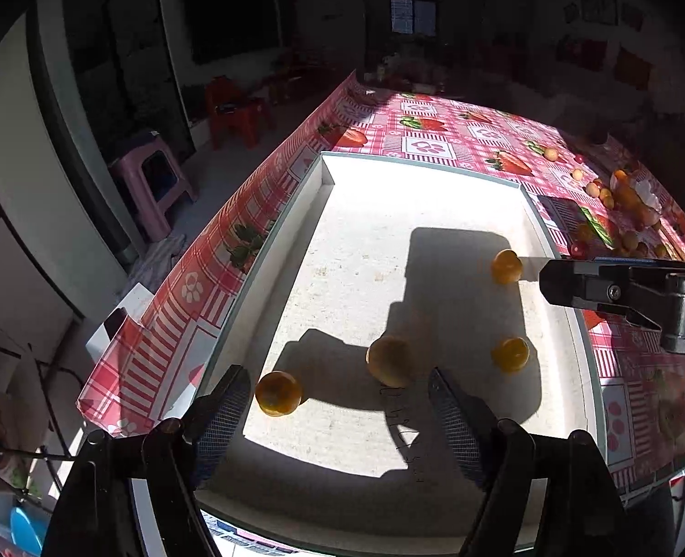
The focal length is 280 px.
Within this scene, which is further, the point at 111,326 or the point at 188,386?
the point at 111,326

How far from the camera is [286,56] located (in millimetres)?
2723

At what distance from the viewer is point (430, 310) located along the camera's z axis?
6.83 inches

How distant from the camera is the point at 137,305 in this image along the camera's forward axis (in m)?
0.639

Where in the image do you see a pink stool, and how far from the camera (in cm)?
[153,181], 103.7 cm

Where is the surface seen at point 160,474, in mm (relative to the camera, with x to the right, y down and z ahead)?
(-44, 47, 45)

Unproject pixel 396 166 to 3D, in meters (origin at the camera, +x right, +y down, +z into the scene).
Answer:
(0.051, -0.108, 0.254)

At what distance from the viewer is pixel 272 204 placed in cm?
23.2

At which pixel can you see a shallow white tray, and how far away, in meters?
[289,219], 0.206 meters

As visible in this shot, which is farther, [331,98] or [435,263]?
[331,98]

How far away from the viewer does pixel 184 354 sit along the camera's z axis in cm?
13.9

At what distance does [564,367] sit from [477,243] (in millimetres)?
123

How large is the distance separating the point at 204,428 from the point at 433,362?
124 millimetres

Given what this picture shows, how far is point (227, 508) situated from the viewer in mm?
88

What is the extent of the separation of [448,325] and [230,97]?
2.222m

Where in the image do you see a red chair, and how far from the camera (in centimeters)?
(235, 109), 156.0 centimeters

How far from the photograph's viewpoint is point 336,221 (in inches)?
9.27

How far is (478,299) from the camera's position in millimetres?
179

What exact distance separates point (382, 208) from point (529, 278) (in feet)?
0.462

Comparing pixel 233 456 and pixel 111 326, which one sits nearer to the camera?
pixel 233 456
